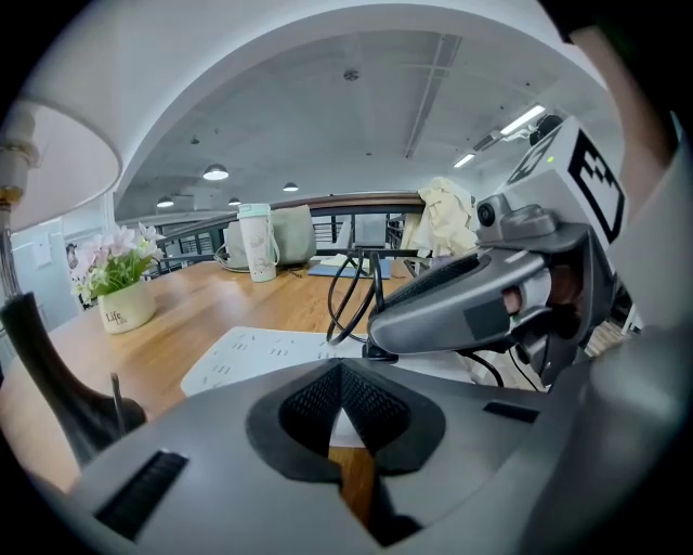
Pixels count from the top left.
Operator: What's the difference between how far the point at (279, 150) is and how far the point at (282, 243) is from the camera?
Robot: 3208 mm
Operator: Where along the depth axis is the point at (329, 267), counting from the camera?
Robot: 462 mm
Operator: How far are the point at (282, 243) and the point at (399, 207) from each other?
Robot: 443 mm
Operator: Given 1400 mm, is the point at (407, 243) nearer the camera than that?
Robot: Yes
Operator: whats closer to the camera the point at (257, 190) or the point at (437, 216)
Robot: The point at (437, 216)
